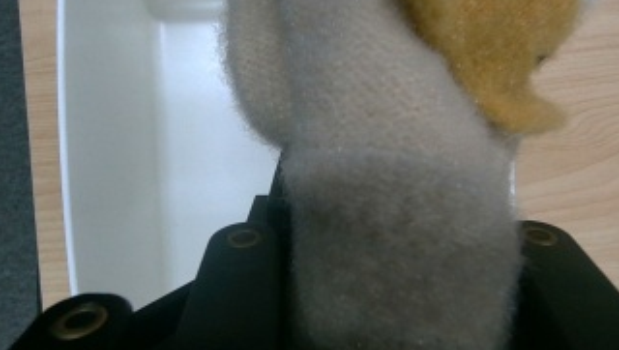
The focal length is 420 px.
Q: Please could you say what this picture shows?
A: It shows fuzzy grey and golden-brown soft items close to a black robot gripper, above a white tray on a light wooden surface.
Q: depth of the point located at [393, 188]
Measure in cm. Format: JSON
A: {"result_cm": 6.4}
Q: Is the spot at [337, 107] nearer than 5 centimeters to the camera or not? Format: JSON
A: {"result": false}
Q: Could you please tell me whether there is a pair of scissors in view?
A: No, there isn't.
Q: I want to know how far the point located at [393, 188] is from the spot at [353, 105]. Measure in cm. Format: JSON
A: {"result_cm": 1.5}
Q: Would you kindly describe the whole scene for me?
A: A fuzzy grey fabric item fills much of the view in front of the black gripper, with a fuzzy golden-brown item beside it at the upper right. Behind them is a white tray or bin resting on a light wooden surface. A strip of dark grey material is visible along the left edge.
